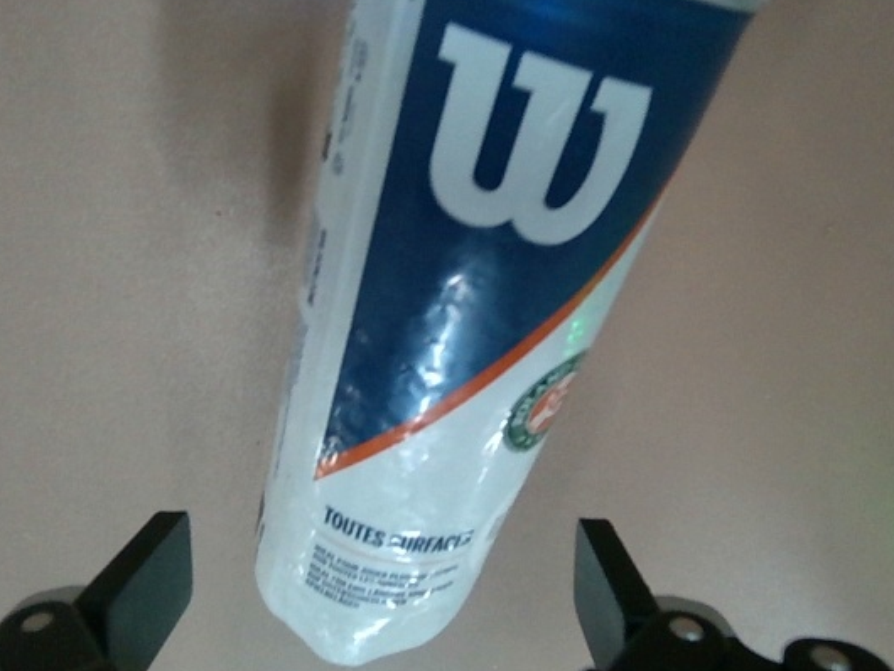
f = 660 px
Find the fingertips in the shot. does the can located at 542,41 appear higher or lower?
higher
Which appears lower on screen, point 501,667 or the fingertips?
point 501,667
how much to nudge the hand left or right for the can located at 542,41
right by 2.8 cm
